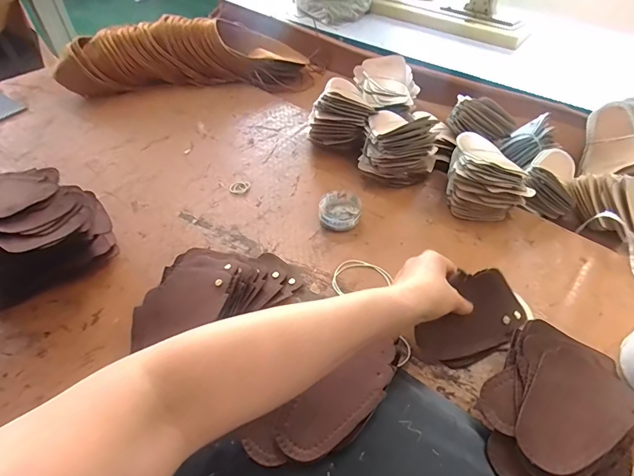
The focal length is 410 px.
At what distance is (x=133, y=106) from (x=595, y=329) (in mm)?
916

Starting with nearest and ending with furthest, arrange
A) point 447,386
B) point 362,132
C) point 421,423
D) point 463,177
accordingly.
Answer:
point 421,423 → point 447,386 → point 463,177 → point 362,132

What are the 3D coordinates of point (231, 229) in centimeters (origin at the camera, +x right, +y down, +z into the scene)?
(-12.6, -1.3, 61.8)

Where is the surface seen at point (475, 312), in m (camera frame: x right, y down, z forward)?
(0.196, 0.092, 0.486)

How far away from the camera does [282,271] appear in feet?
1.818

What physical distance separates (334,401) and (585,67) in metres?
0.935

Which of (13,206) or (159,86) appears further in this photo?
(159,86)

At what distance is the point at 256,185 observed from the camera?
690 mm

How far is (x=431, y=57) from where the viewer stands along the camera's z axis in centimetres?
92.1

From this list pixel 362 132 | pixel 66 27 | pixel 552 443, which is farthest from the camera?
pixel 66 27

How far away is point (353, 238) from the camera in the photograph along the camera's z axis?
60.5 cm

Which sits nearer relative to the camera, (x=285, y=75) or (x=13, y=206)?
(x=13, y=206)

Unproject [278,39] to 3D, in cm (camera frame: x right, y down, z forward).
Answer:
(-9.2, -48.8, 100.8)

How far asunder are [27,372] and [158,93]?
63.2 centimetres

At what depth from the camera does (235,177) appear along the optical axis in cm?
70.6

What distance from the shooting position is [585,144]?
0.717 metres

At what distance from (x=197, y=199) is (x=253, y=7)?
82.1 cm

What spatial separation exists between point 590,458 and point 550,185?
421 millimetres

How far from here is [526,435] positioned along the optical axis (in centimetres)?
36.1

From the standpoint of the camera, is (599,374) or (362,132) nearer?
(599,374)

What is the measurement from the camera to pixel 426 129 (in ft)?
2.086

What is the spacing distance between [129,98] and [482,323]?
0.827m

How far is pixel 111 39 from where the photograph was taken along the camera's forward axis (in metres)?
0.866
